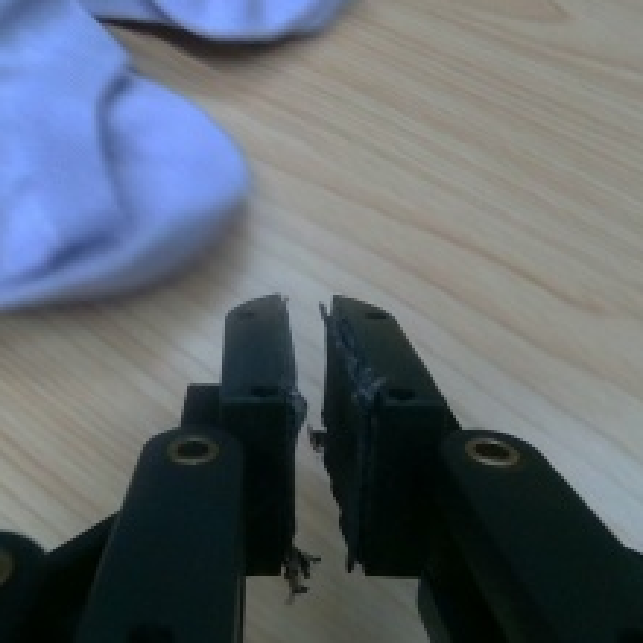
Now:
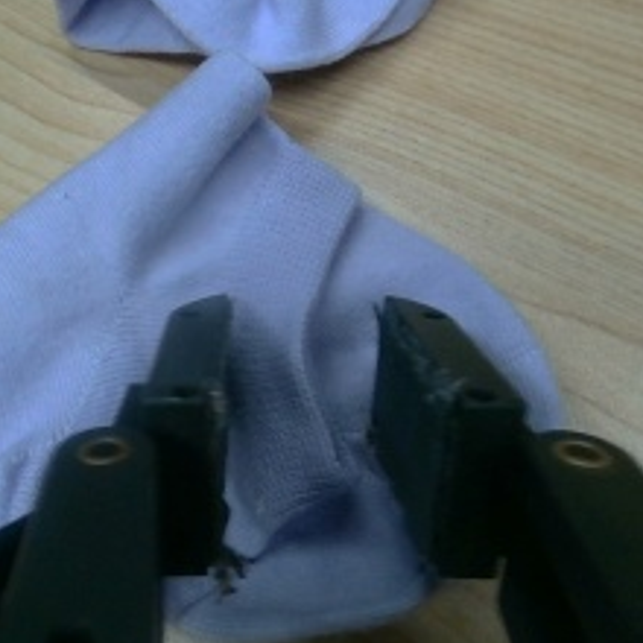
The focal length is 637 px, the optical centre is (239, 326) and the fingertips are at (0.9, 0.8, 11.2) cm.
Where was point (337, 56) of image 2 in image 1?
[268, 35]
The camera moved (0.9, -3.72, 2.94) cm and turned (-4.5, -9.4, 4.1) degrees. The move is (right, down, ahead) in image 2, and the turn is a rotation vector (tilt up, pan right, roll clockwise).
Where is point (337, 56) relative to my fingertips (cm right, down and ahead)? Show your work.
In image 1: (268, 35)
Lens distortion: small
Without the rotation = (268, 35) rotated by (4.5, 9.4, -4.1) degrees = (354, -40)
Parallax in y = -40 − 56 = -96 px
Pixels from centre = -40 − 326 = -366 px
Depth = (focal length × move down − pixels from centre × move ahead) / parallax = (637 × (-3.72) − (-366) × 2.94) / (-96) = (-2369.64 − (-1076.04)) / (-96) = -1293.6 / (-96) = 13.5 cm
Right of the camera = (x − centre x) × depth / focal length = (337 − 239) × 13.5 / 637 = 2.1 cm
Down from the camera = (y − centre y) × depth / focal length = (56 − 326) × 13.5 / 637 = -5.7 cm
Offset = (right, down, depth) − fingertips = (2.1, -5.7, 13.5) − (0.9, 0.8, 11.2) = (1.2, -6.5, 2.3) cm
Would closing now pinch that exact spot? no
